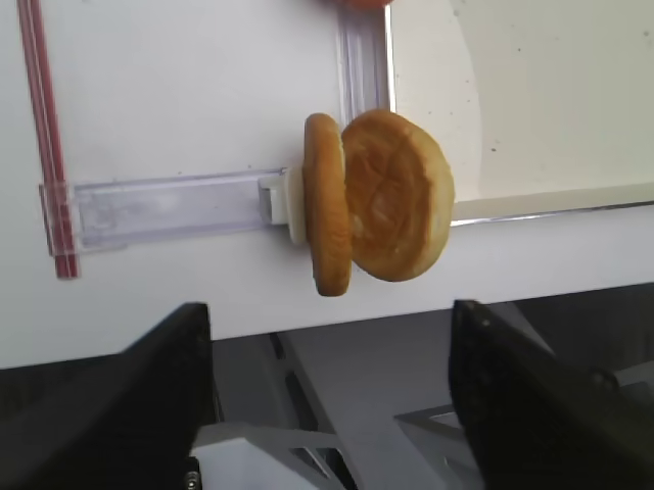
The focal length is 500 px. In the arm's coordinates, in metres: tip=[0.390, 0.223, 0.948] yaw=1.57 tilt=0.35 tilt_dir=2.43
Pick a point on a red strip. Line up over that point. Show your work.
Red strip: pixel (31, 15)
Going straight down, the gripper lands at: (256, 235)
Gap right in the image ≈ -0.112 m
Gap up in the image ≈ 0.117 m
Image right, in the arm's axes = (cos(yaw), sin(yaw)) = (cos(1.57), sin(1.57)) = (0.001, 1.000)
Image up, in the arm's axes = (-sin(yaw), cos(yaw)) = (-1.000, 0.001)
Move = gap right · image right + gap up · image up = -0.112 · (0.001, 1.000) + 0.117 · (-1.000, 0.001) = (-0.117, -0.112) m
Target = tip + move = (0.390, 0.223) + (-0.117, -0.112) = (0.273, 0.111) m
Distance to move = √((-0.117)² + (-0.112)²) = 0.162 m
Lined up before moving (within 0.02 m)? 0.162 ≥ 0.02, so no
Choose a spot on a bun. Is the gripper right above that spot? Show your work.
Bun: pixel (399, 176)
Going straight down, the gripper lands at: (256, 235)
Gap right in the image ≈ 0.062 m
Gap up in the image ≈ 0.036 m
Image right, in the arm's axes = (cos(yaw), sin(yaw)) = (cos(1.57), sin(1.57)) = (0.001, 1.000)
Image up, in the arm's axes = (-sin(yaw), cos(yaw)) = (-1.000, 0.001)
Move = gap right · image right + gap up · image up = 0.062 · (0.001, 1.000) + 0.036 · (-1.000, 0.001) = (-0.036, 0.062) m
Target = tip + move = (0.390, 0.223) + (-0.036, 0.062) = (0.354, 0.285) m
Distance to move = √((-0.036)² + 0.062²) = 0.072 m
Lined up (within 0.02 m)? 0.072 ≥ 0.02, so no
